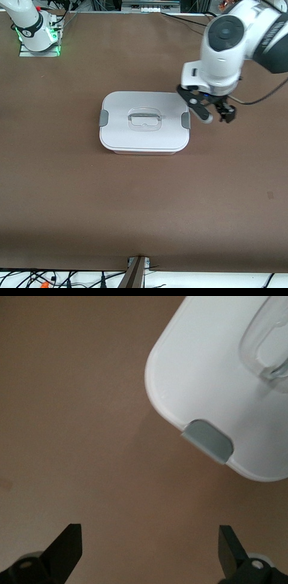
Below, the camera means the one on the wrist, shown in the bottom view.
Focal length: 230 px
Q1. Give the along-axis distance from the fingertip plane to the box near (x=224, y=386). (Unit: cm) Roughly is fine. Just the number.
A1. 11

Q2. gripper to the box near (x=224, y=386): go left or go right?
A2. right

